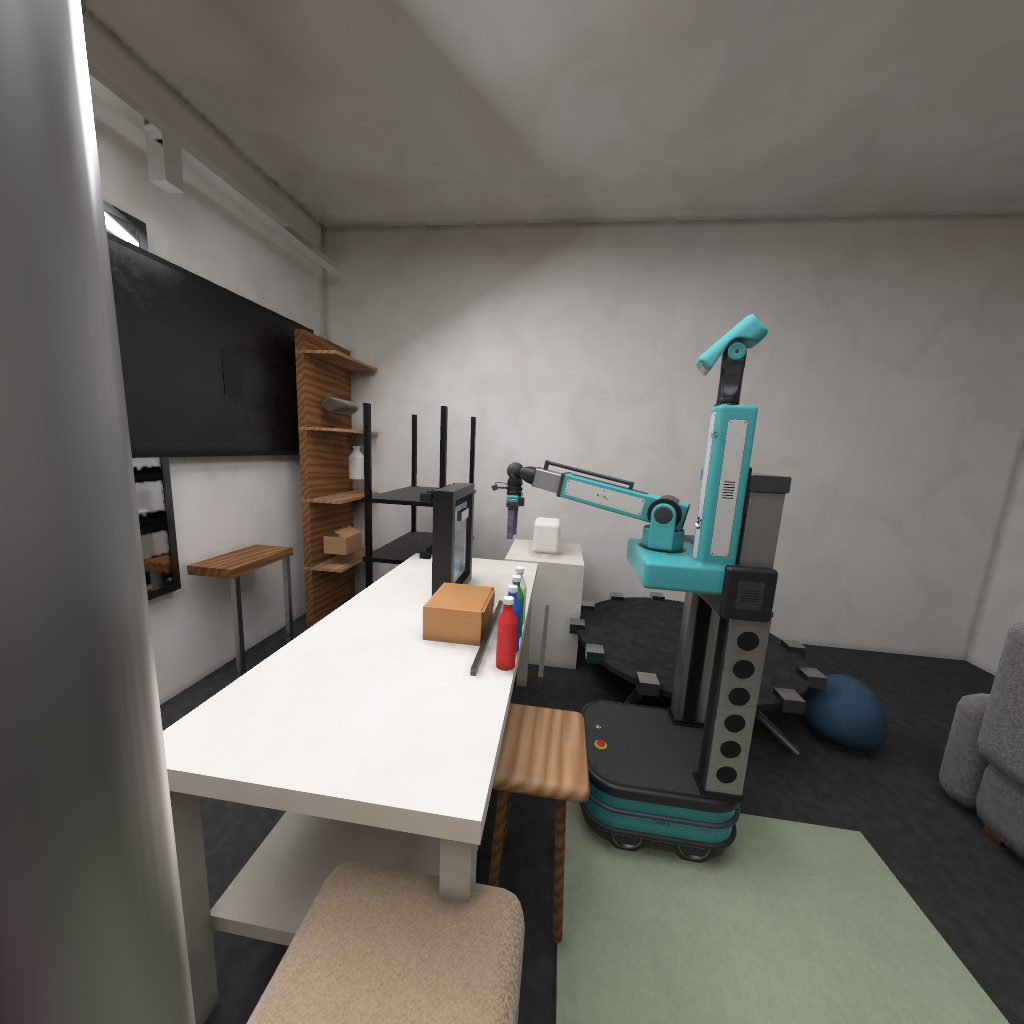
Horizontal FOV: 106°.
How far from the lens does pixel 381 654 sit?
1214 mm

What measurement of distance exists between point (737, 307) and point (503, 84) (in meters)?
1.950

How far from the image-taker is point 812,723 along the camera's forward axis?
6.396ft

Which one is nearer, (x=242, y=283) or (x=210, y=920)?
(x=210, y=920)

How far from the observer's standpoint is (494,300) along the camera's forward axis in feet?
9.543

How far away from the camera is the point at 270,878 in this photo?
1011 millimetres

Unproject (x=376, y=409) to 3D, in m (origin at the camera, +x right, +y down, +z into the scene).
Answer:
(-1.107, -0.837, 3.158)

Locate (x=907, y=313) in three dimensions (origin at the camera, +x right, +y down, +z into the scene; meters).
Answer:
(2.644, -1.327, 2.586)

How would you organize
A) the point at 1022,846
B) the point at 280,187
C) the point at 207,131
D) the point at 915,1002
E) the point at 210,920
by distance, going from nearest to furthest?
the point at 210,920
the point at 915,1002
the point at 1022,846
the point at 207,131
the point at 280,187

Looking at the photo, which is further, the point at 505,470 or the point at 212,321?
the point at 505,470

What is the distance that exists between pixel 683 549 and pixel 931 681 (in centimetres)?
267.5

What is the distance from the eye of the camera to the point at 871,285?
258.7 centimetres

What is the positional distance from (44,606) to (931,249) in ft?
13.433

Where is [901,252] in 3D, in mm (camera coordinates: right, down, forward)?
(2555, -1702, 2537)

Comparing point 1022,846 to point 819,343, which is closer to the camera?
point 1022,846

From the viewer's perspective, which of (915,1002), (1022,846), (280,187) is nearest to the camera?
(915,1002)

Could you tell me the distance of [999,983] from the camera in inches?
42.28

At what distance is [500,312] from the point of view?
9.569 feet

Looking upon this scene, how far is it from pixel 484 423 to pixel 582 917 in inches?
107.72

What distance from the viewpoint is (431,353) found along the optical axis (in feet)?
9.943

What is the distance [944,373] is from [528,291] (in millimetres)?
2897

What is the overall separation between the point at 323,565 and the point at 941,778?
3541mm

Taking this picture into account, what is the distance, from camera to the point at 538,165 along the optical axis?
7.279ft
